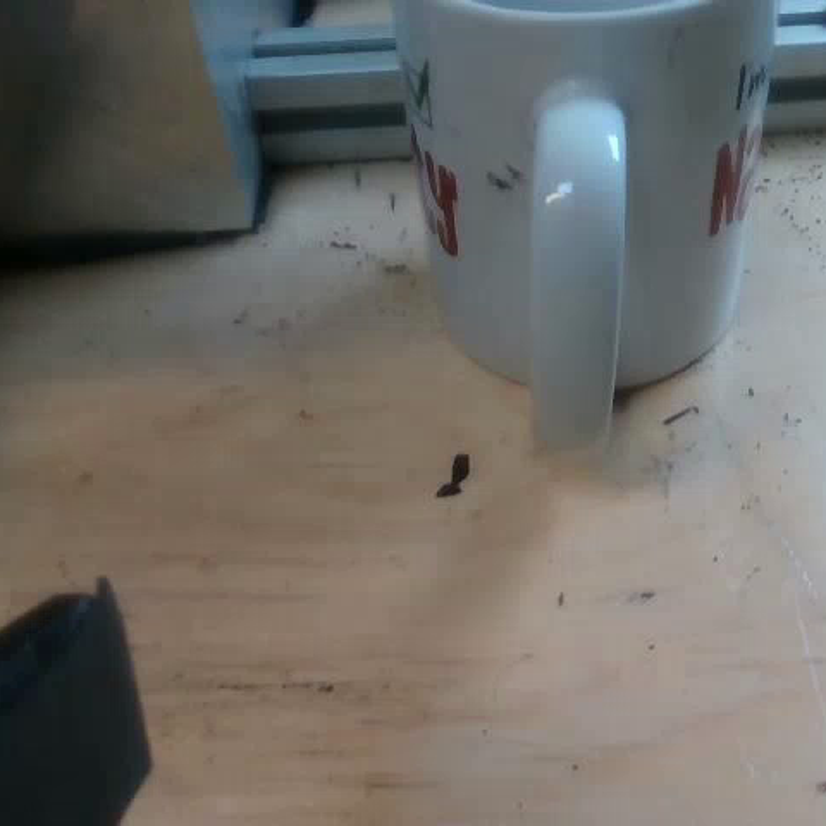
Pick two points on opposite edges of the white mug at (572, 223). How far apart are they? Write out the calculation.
Real span ~ 7.5 cm
Endpoints: (427, 223), (744, 223)
Apparent span = 744 - 427 = 317 px
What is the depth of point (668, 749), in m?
0.196
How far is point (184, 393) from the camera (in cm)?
26.8
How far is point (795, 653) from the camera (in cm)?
20.9
